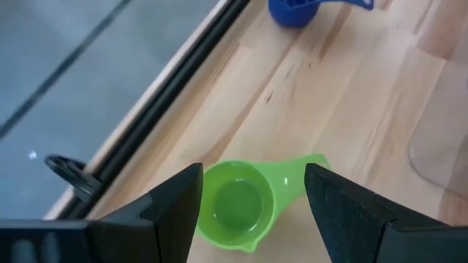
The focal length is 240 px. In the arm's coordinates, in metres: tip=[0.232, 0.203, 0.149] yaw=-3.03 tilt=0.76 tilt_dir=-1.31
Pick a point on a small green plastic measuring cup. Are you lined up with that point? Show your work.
Small green plastic measuring cup: pixel (251, 189)
Where the gripper would land if lowered straight down: (266, 207)
Gap right in the picture ≈ -0.015 m
Gap up in the picture ≈ 0.020 m
Picture right, in the arm's axes = (cos(yaw), sin(yaw)) = (cos(-3.03), sin(-3.03)) = (-0.994, -0.111)
Picture up, in the arm's axes = (-sin(yaw), cos(yaw)) = (0.111, -0.994)
Move = gap right · picture right + gap up · picture up = -0.015 · (-0.994, -0.111) + 0.020 · (0.111, -0.994) = (0.017, -0.018) m
Target = tip + move = (0.232, 0.203) + (0.017, -0.018) = (0.249, 0.185) m
Distance to move = √(0.017² + (-0.018)²) = 0.025 m
Lined up (within 0.02 m)? 0.025 ≥ 0.02, so no
